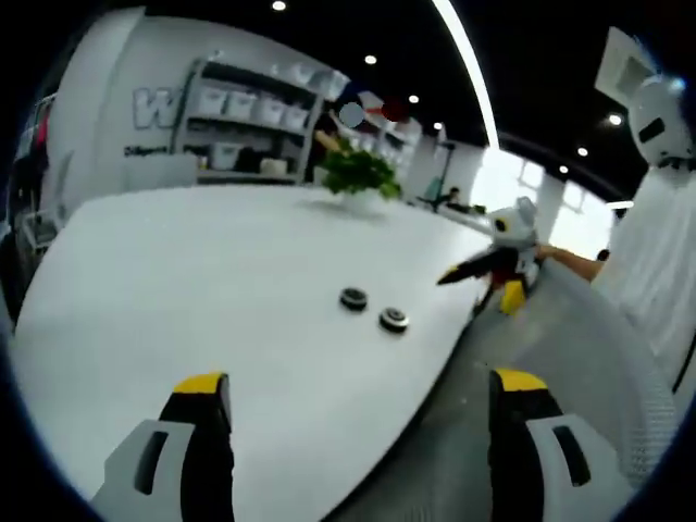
* **point (245, 358) camera depth (meters):** 0.209
* **point (522, 293) depth from viewpoint (meters):** 0.290
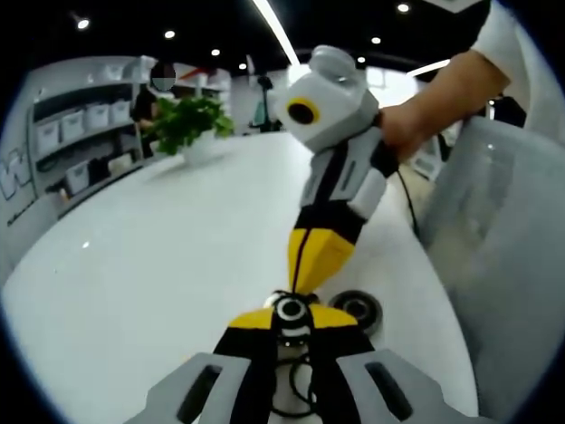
* **point (184, 207) camera depth (meters):** 0.343
* **the small metal wheel located at (291, 312) depth from viewpoint (meters):** 0.118
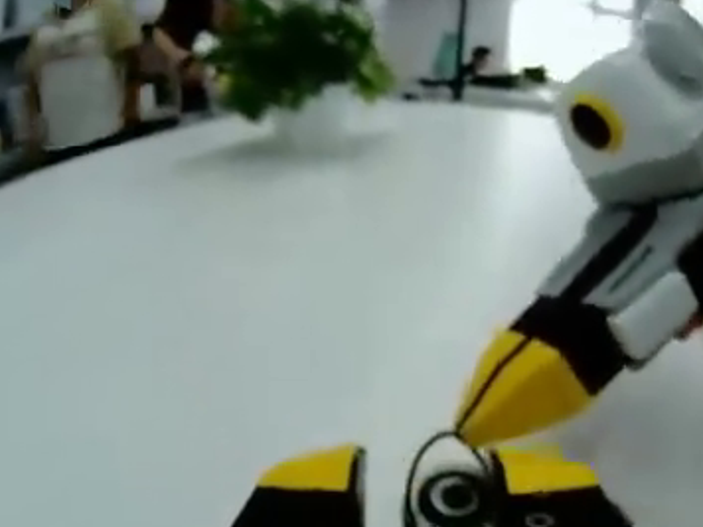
* **point (386, 496) camera depth (meters):** 0.169
* **point (318, 441) depth from viewpoint (meters):** 0.200
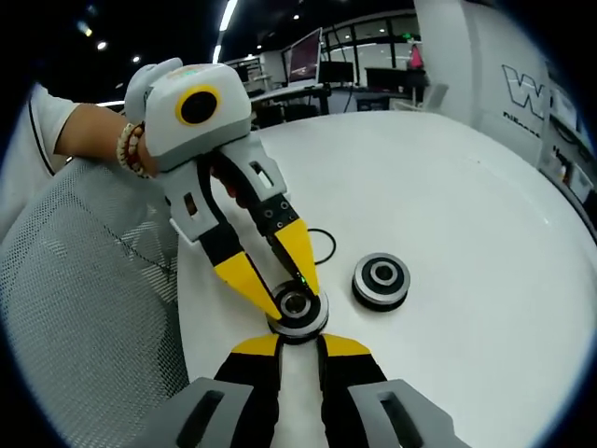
* **point (445, 114) camera depth (meters):** 1.332
* **point (444, 356) depth from viewpoint (meters):** 0.095
